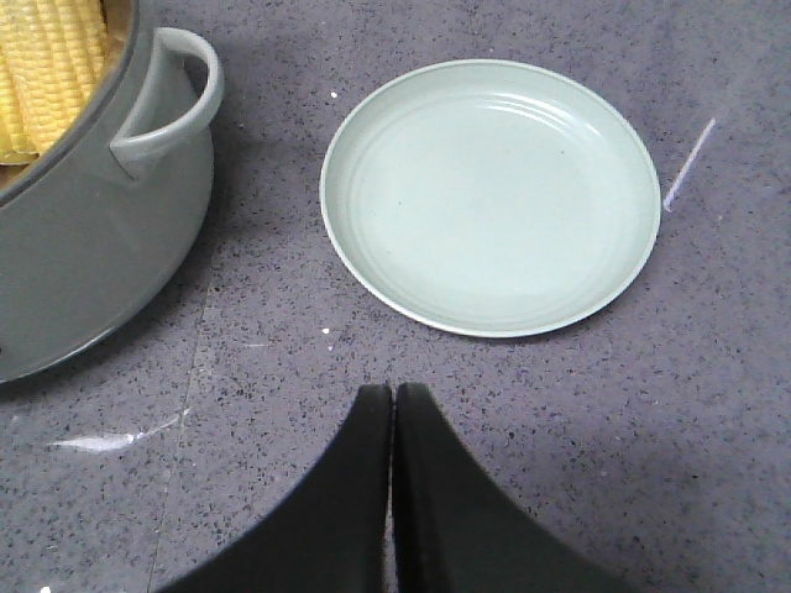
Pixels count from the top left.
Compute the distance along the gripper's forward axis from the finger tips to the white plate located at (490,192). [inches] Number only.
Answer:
10.7
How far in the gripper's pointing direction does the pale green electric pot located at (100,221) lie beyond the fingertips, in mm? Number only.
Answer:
165
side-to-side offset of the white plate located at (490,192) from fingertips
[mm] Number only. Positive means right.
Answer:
60
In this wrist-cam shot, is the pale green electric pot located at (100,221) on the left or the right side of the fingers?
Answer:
left
